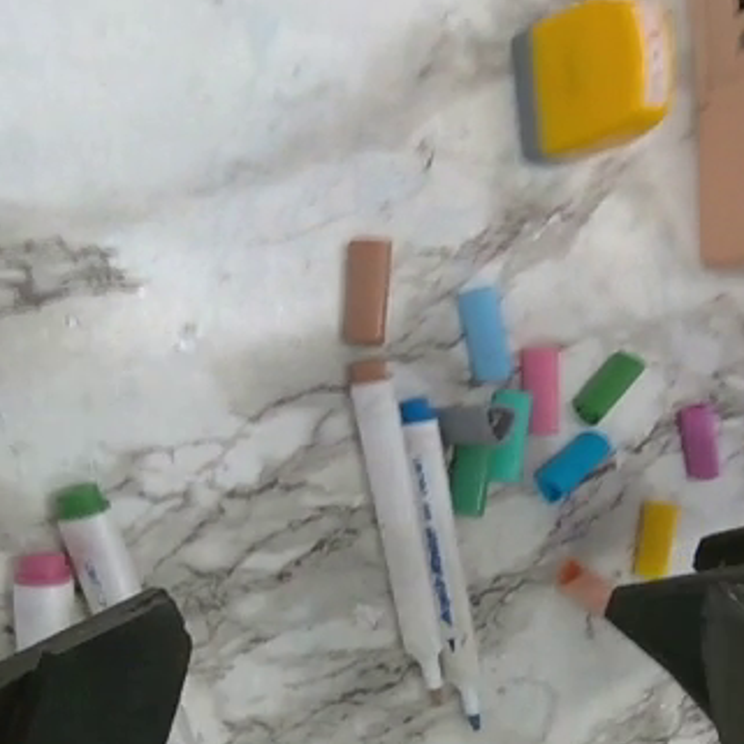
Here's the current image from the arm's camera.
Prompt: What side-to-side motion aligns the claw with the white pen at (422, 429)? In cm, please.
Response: left by 1.1

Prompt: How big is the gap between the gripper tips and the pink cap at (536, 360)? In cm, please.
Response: 17.4

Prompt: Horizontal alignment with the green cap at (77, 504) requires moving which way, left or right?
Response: left

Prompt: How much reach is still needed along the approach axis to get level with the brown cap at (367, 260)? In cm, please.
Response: 14.1

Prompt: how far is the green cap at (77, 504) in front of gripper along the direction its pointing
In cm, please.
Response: 5.7

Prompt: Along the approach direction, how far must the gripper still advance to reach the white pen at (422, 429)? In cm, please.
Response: 11.2

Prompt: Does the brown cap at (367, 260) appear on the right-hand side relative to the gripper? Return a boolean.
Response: False

